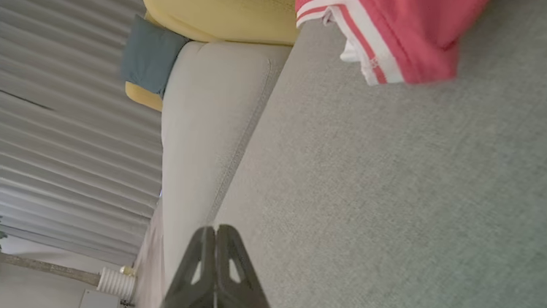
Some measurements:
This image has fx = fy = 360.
Operator: Determine whether the spot at pixel (x=183, y=213) or the spot at pixel (x=110, y=238) is closer to the camera. Format: JSON
Robot: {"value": "spot at pixel (x=183, y=213)"}
Operator: Is the spot at pixel (x=278, y=164) or is the spot at pixel (x=532, y=258) the farther one from the camera? Format: JSON
Robot: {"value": "spot at pixel (x=278, y=164)"}
Operator: What's the distance from my viewpoint to the spot at pixel (x=388, y=194), in centimeters? Format: JSON
Robot: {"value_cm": 19.6}
Operator: From the camera, how far is the spot at pixel (x=442, y=203), in centimeters? Format: JSON
Robot: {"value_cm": 16.9}
Operator: Tell me if the spot at pixel (x=185, y=303) is beyond 9.3 centimetres from the camera. Format: JSON
Robot: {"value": false}
Operator: Not the pixel distance, the real one: how far is the spot at pixel (x=110, y=238) from the spot at pixel (x=183, y=213), in centimeters? Format: JSON
Robot: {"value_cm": 376.7}
